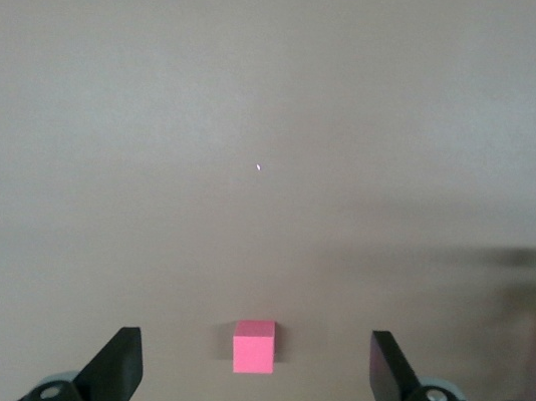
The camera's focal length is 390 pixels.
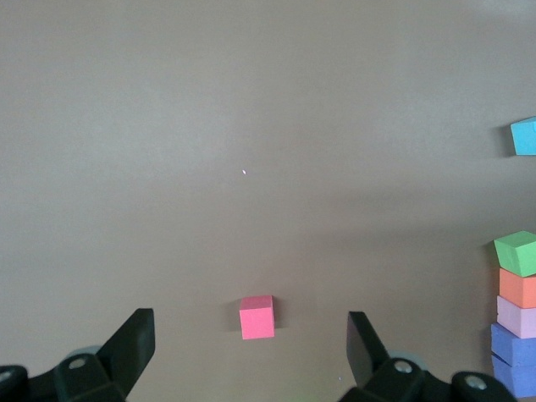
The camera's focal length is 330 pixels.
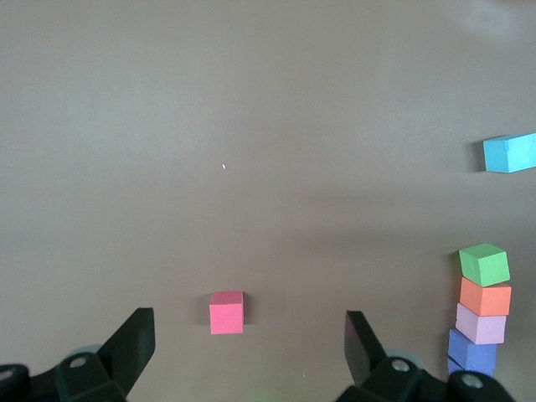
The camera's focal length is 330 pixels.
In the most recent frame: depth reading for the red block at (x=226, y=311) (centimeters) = 60.9
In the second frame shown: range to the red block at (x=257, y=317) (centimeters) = 61.4
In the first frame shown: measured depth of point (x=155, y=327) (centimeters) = 65.1
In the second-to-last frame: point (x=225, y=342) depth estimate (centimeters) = 67.8
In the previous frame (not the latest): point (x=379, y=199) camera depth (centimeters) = 64.2
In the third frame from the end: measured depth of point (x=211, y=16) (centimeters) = 58.4
